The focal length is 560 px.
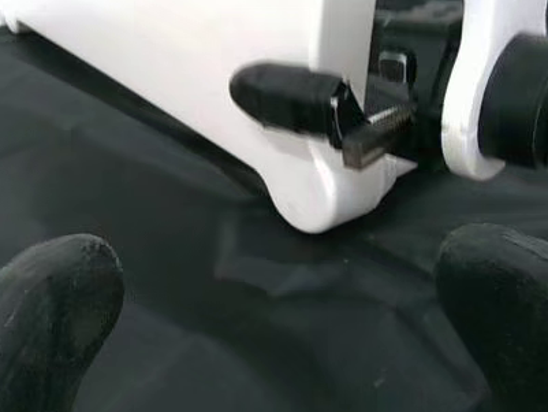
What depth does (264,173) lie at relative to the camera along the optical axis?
29.9 centimetres

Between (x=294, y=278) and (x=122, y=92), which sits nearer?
(x=294, y=278)

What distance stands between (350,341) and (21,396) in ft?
0.635

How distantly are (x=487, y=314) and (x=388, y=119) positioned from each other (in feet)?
0.482

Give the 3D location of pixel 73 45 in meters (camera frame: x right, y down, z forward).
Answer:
(-0.162, -0.129, 0.431)

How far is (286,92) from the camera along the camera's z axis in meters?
0.226

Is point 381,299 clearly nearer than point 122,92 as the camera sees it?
Yes

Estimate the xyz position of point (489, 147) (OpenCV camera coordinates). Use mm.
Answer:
(80, -22, 212)

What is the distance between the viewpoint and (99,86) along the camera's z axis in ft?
1.362

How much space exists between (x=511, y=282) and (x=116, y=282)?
6.5 cm

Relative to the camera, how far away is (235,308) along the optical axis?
0.256 meters

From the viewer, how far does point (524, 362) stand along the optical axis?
3.18 inches

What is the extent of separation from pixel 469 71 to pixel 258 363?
0.140m

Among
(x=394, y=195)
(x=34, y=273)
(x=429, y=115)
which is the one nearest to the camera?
(x=34, y=273)

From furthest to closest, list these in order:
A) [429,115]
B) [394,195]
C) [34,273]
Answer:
[394,195] > [429,115] > [34,273]

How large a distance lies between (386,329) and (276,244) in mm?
71

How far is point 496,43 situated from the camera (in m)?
0.201

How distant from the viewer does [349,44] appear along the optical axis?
9.25 inches

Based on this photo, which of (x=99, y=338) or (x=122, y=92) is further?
(x=122, y=92)

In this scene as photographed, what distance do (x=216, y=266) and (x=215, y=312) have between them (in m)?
0.029

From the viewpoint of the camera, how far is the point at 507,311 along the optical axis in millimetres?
84

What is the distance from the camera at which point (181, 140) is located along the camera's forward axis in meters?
0.357

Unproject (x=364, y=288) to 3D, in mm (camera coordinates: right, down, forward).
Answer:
(42, 39, 268)
